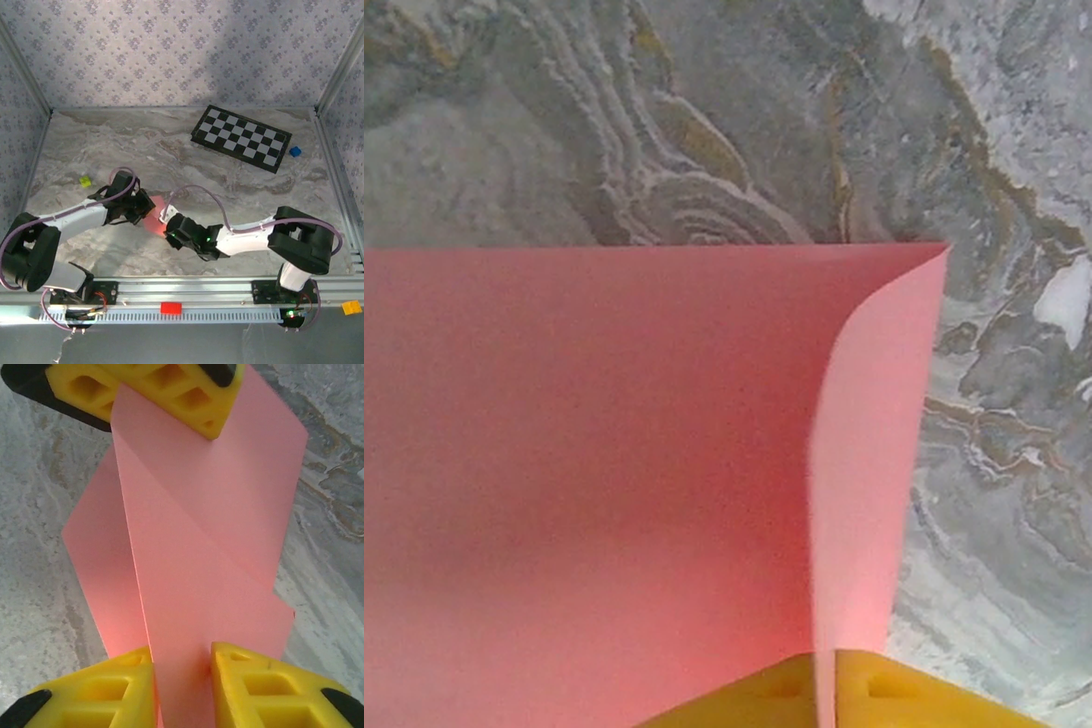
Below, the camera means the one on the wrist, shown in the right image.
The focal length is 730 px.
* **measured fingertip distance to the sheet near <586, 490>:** 4.1 centimeters
